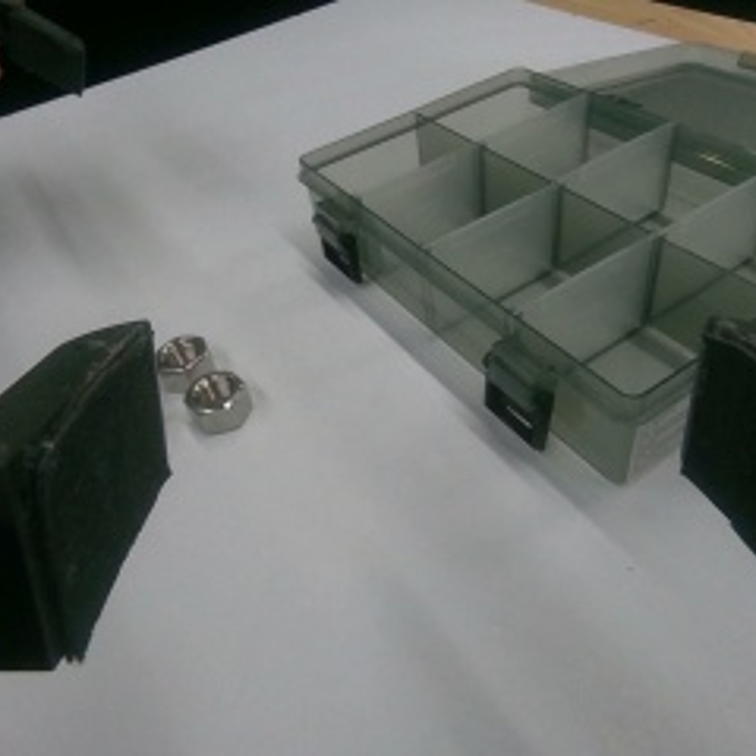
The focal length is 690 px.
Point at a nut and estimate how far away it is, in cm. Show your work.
Location: (218, 398)
Opposite edges: (192, 415), (246, 388)
Span in pixels = √((246 − 192)² + (415 − 388)²) = 60 px
Physical span ≈ 2.1 cm
Depth = focal length × physical span / span in pixels = 690 × 2.1 / 60 = 24.1 cm
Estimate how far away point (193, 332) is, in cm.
29.4
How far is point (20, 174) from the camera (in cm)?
43.6
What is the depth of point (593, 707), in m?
0.164
